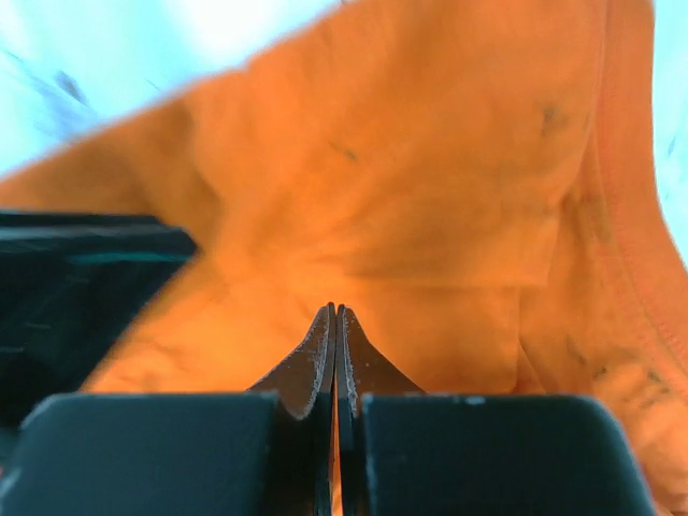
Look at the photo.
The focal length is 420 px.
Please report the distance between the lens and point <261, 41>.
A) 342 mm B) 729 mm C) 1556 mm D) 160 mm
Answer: D) 160 mm
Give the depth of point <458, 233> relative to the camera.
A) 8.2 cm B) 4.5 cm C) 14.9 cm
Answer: C) 14.9 cm
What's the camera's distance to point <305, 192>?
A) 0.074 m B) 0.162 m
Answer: B) 0.162 m
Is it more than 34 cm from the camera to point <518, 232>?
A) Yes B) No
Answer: B) No
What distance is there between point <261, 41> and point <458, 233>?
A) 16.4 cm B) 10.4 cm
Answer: B) 10.4 cm
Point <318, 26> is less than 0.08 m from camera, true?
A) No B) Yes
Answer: A) No
